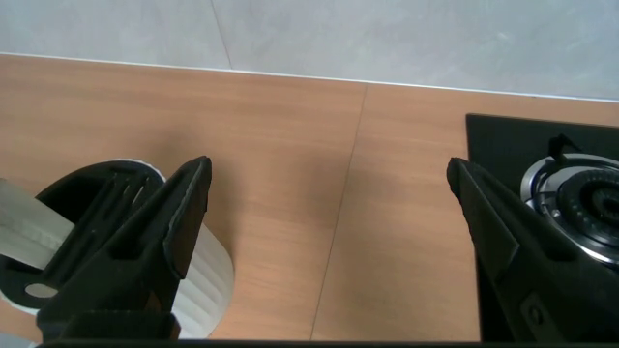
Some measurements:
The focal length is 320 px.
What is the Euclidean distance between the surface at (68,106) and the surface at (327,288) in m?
I get 0.752 m.
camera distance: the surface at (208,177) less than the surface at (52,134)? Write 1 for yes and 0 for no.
1
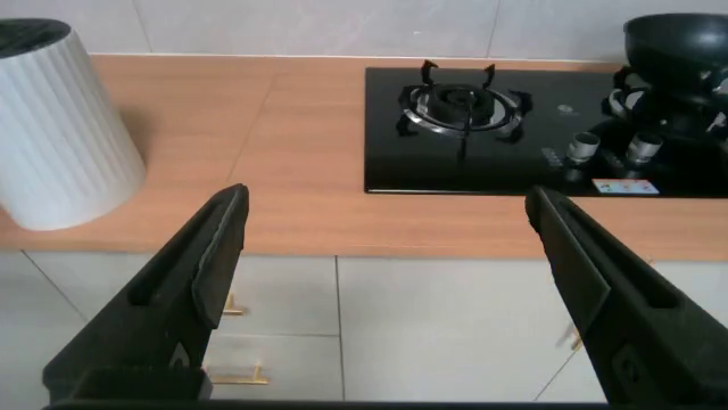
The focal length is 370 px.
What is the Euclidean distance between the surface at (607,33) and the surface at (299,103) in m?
I get 0.777 m.
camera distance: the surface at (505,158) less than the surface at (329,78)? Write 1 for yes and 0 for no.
1
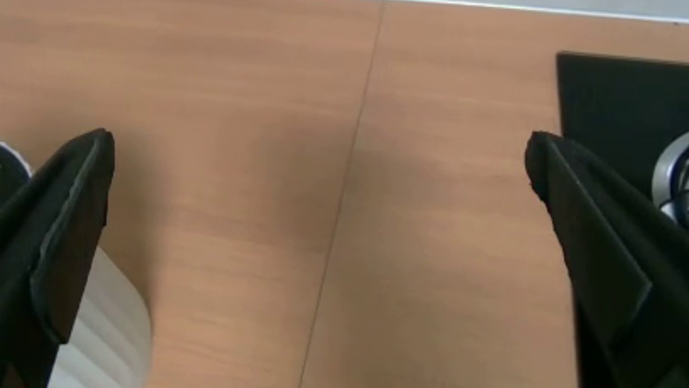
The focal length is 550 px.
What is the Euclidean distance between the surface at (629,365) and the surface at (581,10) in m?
I get 0.686 m.
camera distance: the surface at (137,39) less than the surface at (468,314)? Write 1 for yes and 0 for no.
0
